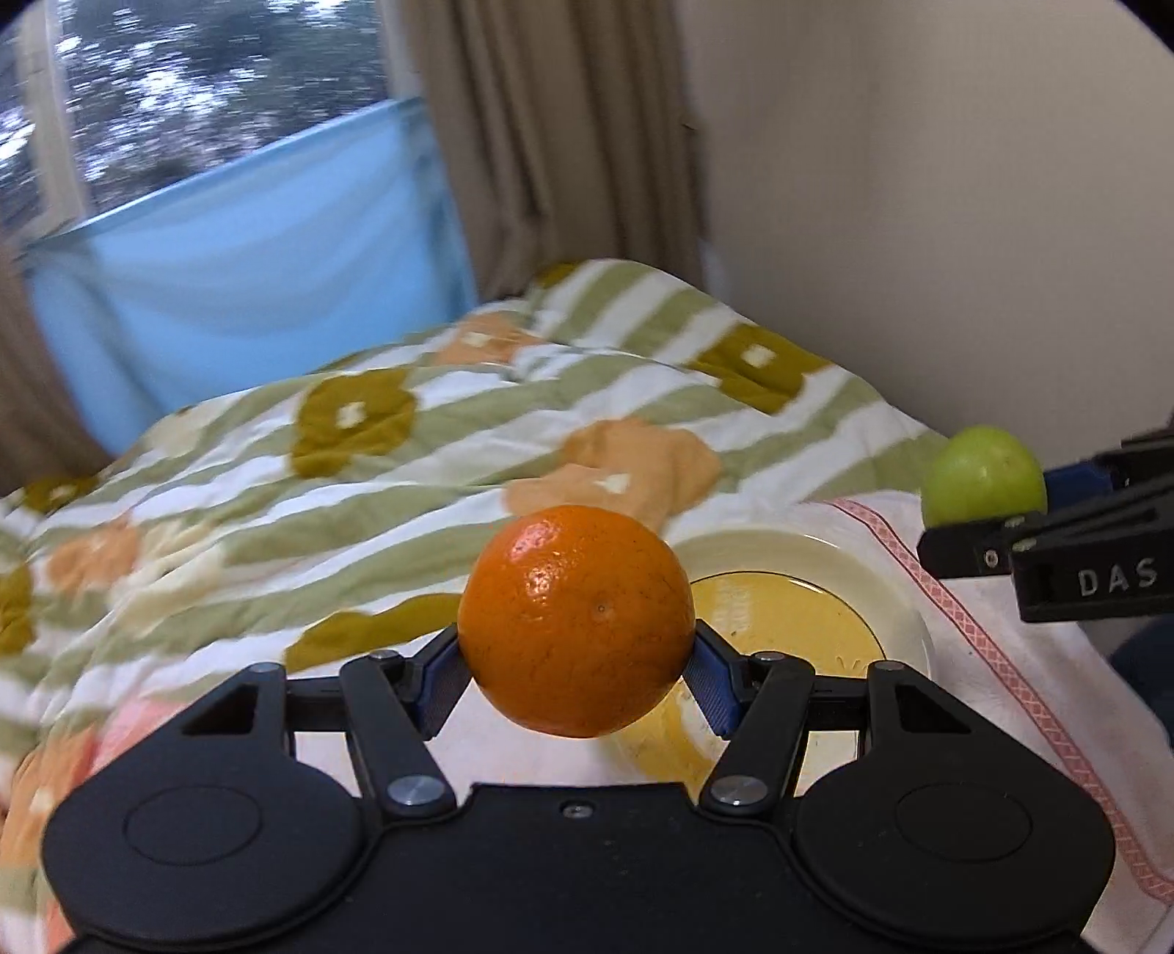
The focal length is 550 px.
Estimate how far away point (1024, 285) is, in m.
0.572
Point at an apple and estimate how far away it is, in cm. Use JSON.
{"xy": [984, 475], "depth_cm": 14.5}
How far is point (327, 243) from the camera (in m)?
1.134
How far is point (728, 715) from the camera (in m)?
0.102
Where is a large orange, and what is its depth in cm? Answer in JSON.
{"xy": [577, 604], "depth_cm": 11.6}
